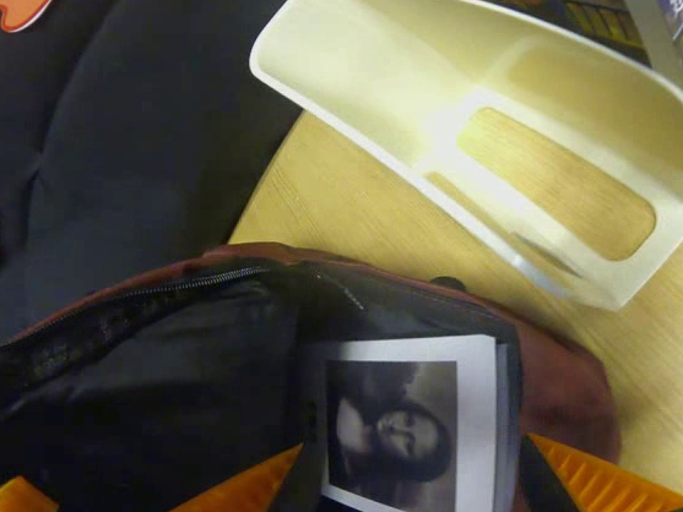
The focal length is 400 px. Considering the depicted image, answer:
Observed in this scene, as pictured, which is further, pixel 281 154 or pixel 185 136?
pixel 281 154

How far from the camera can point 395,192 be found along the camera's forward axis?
1.160 ft

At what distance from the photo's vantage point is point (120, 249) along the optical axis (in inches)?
18.95

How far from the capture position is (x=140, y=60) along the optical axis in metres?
0.318

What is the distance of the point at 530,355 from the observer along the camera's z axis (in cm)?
19.0

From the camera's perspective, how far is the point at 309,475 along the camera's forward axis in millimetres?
122

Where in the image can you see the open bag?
(152, 376)

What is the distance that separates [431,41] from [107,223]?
43.3 centimetres

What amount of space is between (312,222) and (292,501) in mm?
359

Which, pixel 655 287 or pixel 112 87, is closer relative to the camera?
pixel 655 287

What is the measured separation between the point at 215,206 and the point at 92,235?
0.178m

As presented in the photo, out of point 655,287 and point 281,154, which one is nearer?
point 655,287

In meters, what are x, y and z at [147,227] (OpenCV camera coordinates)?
(-0.261, -0.048, 0.481)

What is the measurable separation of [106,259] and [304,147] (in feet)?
1.048

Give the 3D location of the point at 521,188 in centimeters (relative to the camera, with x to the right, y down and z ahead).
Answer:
(13.1, -6.0, 26.5)

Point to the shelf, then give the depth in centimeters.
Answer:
(545, 169), 25.3 centimeters

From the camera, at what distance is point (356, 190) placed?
15.41 inches

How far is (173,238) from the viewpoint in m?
0.517

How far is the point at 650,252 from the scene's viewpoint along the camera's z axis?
0.630 ft
